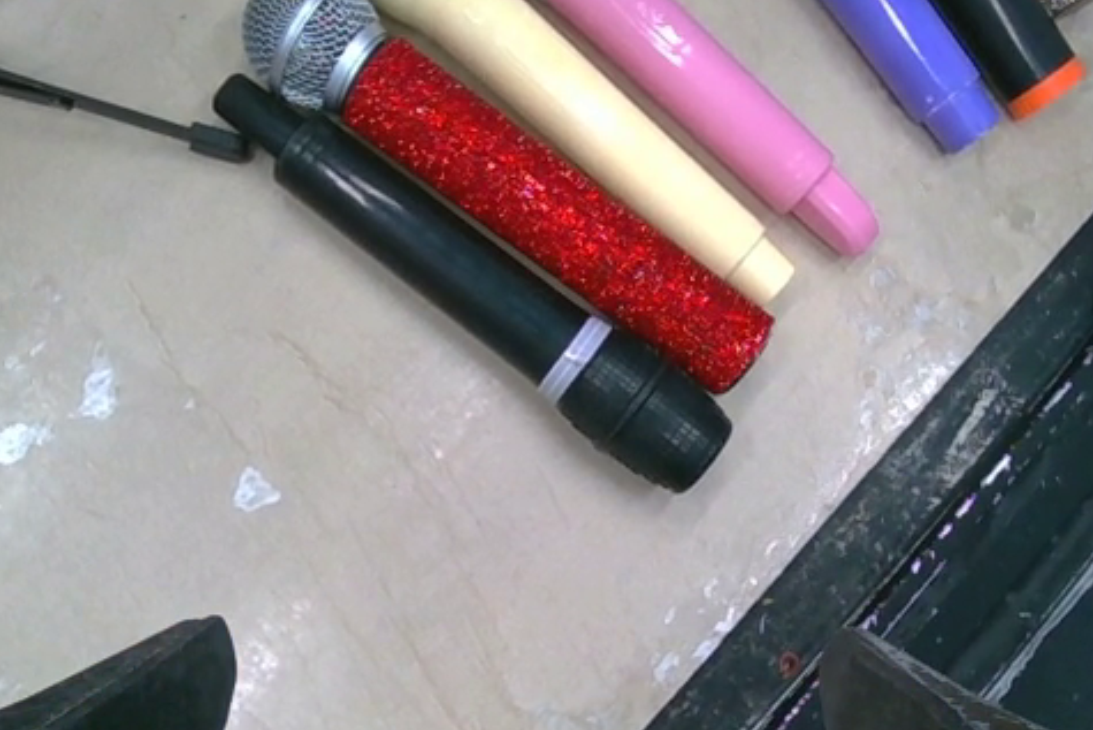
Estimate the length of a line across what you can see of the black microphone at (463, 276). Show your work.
True size ≈ 23.4 cm
Edges: (218, 92), (711, 462)
Size in pixels = √((711 - 218)² + (462 - 92)²) = 616 px
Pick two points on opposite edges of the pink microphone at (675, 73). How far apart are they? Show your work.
True size ≈ 3.2 cm
Edges: (655, 98), (709, 35)
Size in pixels = √((709 - 655)² + (98 - 35)²) = 83 px
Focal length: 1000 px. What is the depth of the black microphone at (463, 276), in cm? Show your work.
Depth = focal length · true size / size in pixels = 1000 · 23.4 / 616 = 38.0 cm
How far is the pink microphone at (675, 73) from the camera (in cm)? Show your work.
Depth = focal length · true size / size in pixels = 1000 · 3.2 / 83 = 38.6 cm
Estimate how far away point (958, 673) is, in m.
0.426
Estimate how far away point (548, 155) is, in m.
0.383
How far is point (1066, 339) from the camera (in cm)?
44.8
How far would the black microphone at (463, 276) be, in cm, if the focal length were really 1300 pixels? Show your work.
Depth = focal length · true size / size in pixels = 1300 · 23.4 / 616 = 49.4 cm
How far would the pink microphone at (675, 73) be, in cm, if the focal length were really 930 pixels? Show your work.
Depth = focal length · true size / size in pixels = 930 · 3.2 / 83 = 35.9 cm
